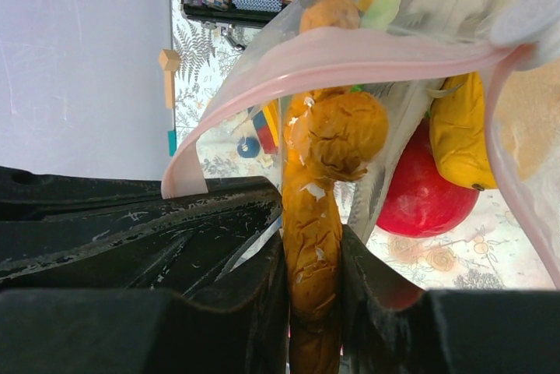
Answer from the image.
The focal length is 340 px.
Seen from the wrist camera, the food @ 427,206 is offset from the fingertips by 6.7 cm to the right.
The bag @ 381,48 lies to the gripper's right.
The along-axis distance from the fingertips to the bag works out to 1.6 cm.
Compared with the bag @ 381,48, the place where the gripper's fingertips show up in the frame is lower.
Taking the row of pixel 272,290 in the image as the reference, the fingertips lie above it.
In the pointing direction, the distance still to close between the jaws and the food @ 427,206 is 4.0 cm.
